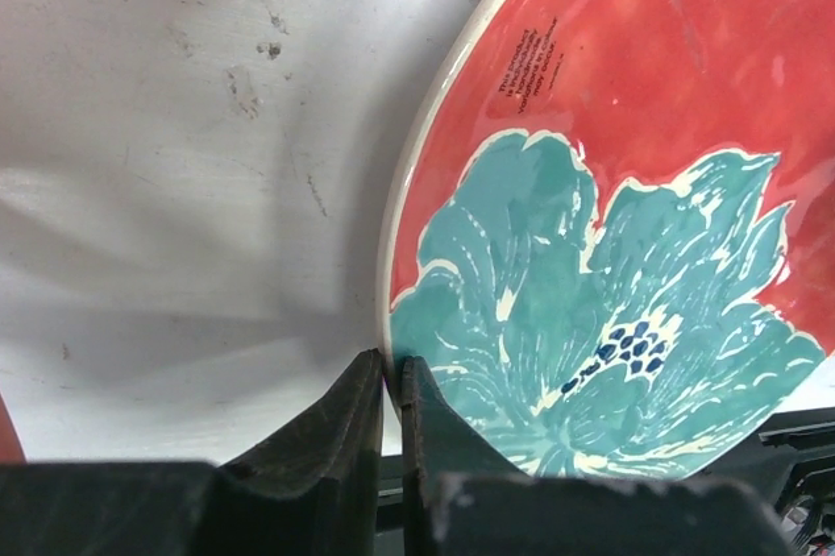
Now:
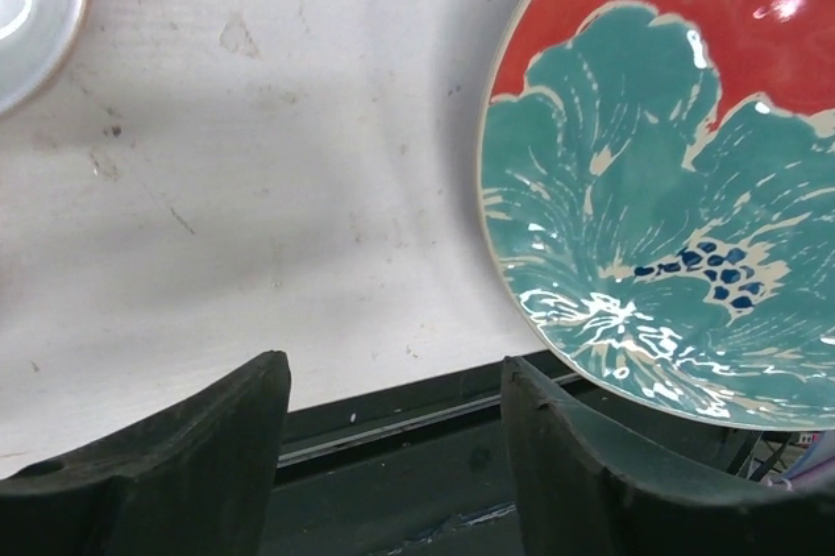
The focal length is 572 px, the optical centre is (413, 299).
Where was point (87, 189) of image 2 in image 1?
[210, 122]
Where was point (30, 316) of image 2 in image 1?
[80, 282]
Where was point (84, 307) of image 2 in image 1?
[156, 284]
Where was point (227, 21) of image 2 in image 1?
out of view
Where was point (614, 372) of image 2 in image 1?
hidden
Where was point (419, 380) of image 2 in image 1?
hidden
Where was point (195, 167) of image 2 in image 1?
[355, 129]
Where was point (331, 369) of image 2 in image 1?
hidden
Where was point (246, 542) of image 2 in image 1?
on the gripper
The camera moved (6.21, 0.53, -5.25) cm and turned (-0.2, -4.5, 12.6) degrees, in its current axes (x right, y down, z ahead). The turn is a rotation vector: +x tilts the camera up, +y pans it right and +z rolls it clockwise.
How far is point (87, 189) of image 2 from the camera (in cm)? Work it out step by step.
Match in image 1: (210, 122)
Lens distortion: small
Corrected for the turn = (210, 122) rotated by (0.2, 4.5, -12.6) degrees = (226, 167)
Disparity in x = 226 - 87 = 139 px
Pixels from centre = 226 - 413 = -187 px
Depth = (focal length * move right - pixels from centre * move ahead) / disparity = (572 * 6.21 - (-187) * (-5.25)) / 139 = (3552.12 - 981.75) / 139 = 2570.37 / 139 = 18.5 cm
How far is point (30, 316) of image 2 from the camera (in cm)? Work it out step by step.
Match in image 1: (80, 282)
Lens distortion: small
Corrected for the turn = (80, 282) rotated by (0.2, 4.5, -12.6) degrees = (141, 346)
Disparity in x = 141 - 30 = 111 px
Pixels from centre = 141 - 413 = -272 px
Depth = (focal length * move right - pixels from centre * move ahead) / disparity = (572 * 6.21 - (-272) * (-5.25)) / 111 = (3552.12 - 1428) / 111 = 2124.12 / 111 = 19.1 cm
